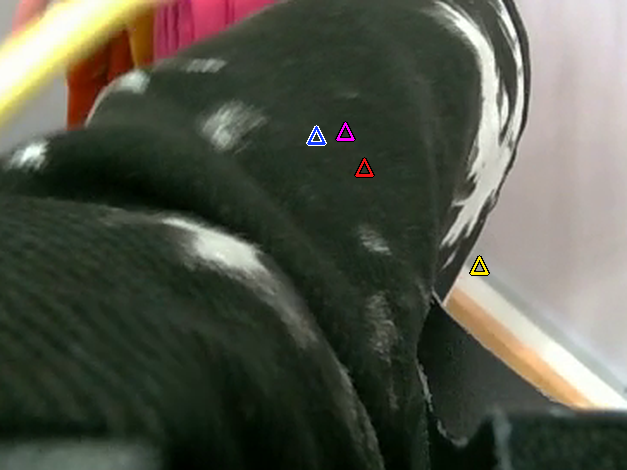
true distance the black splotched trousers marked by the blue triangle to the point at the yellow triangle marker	69 centimeters.
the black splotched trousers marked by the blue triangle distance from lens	10 centimeters.
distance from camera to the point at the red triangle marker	10 centimeters.
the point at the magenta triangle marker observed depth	11 centimeters.
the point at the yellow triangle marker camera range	77 centimeters.
